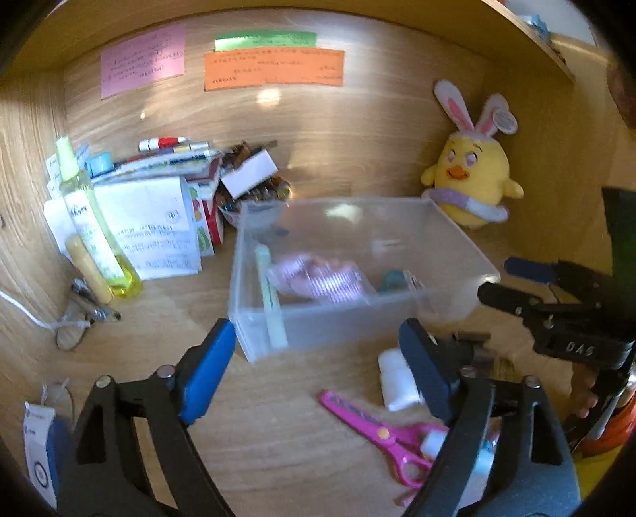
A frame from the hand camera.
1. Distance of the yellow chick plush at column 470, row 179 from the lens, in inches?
13.1 inches
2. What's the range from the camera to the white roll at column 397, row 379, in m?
0.175 metres
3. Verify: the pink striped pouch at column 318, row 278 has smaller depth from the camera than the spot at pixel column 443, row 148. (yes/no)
Yes
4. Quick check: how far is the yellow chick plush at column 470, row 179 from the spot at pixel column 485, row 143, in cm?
7.7 centimetres
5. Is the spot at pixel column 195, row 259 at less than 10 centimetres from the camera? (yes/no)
No
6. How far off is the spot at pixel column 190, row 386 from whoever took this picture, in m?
0.063 metres
